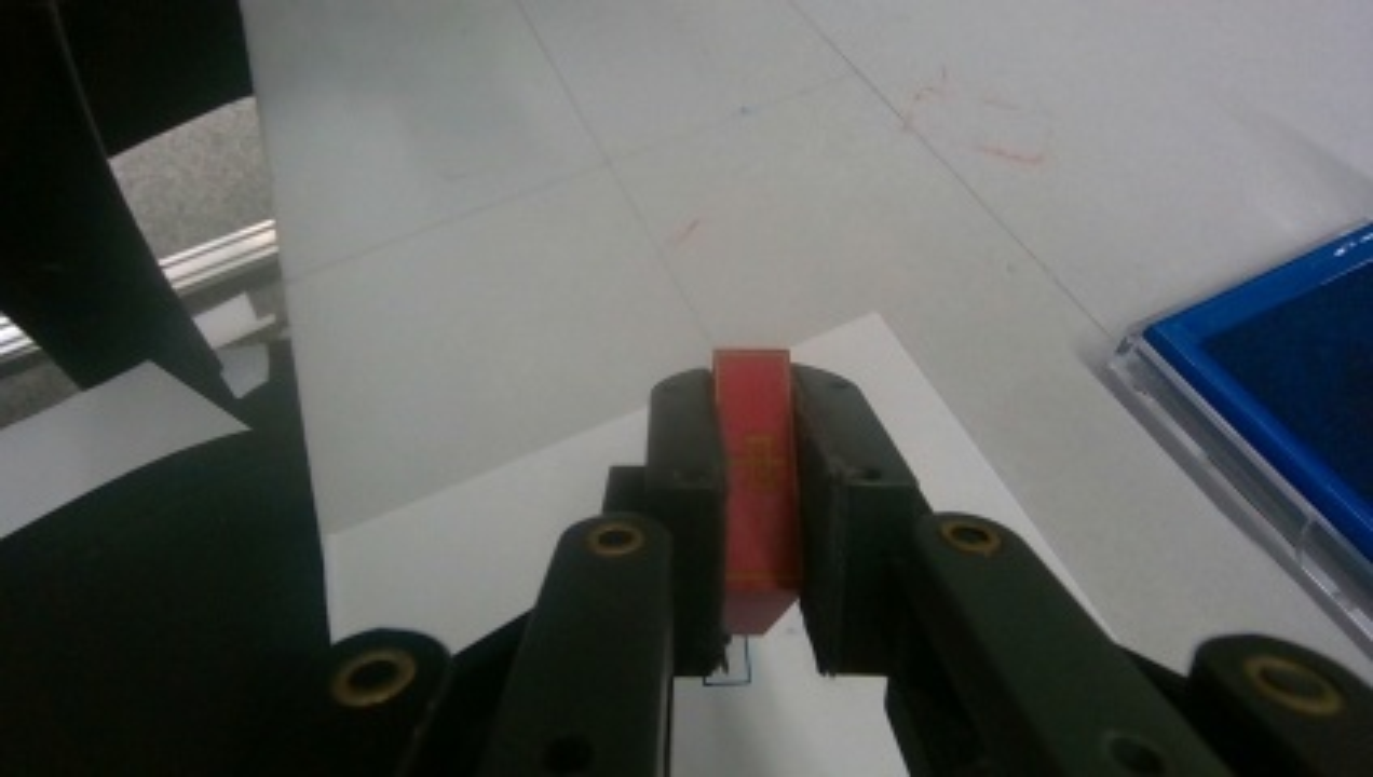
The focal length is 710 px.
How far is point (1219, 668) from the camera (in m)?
0.06
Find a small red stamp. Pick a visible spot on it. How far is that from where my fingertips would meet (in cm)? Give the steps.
Where the fingertips would meet: pixel (740, 441), depth ≈ 11.2 cm
Small red stamp: pixel (756, 477), depth ≈ 9.5 cm
Forward = object depth - fingertip depth = 9.5 - 11.2 = -1.7 cm
Right of the fingertips ≈ 0.1 cm
Down from the fingertips ≈ 0.4 cm
Distance = √(forward² + right² + down²) = √((-1.7)² + 0.1² + 0.4²) = 1.7 cm
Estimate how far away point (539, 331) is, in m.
0.20
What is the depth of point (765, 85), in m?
0.24
